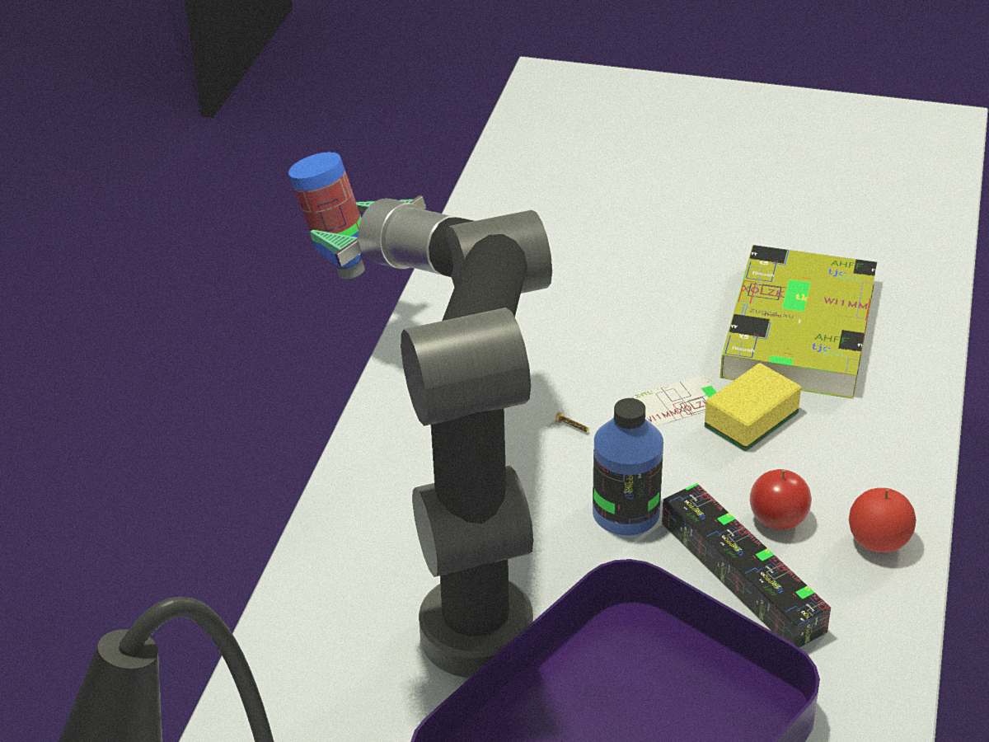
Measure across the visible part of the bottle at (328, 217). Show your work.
Physical size ≈ 5.7 cm
Edges: (307, 225), (357, 207)
Size in pixels = sqrt((357 - 307)^2 + (225 - 207)^2) = 53 px
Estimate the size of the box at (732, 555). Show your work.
Physical size ≈ 20.2 cm
Edges: (669, 496), (819, 635)
Size in pixels = sqrt((819 - 669)^2 + (635 - 496)^2) = 205 px
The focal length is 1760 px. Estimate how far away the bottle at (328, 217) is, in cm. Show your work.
Depth = focal length * physical size / size in pixels = 1760 * 5.7 / 53 = 189.3 cm
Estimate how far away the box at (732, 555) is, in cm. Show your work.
Depth = focal length * physical size / size in pixels = 1760 * 20.2 / 205 = 173.4 cm
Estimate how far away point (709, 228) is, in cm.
211.6
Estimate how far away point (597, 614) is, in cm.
163.2
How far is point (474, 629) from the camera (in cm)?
156.6
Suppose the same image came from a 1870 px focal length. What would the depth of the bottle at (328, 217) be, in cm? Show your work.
Depth = focal length * physical size / size in pixels = 1870 * 5.7 / 53 = 201.1 cm
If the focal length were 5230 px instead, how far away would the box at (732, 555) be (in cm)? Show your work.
Depth = focal length * physical size / size in pixels = 5230 * 20.2 / 205 = 515.3 cm
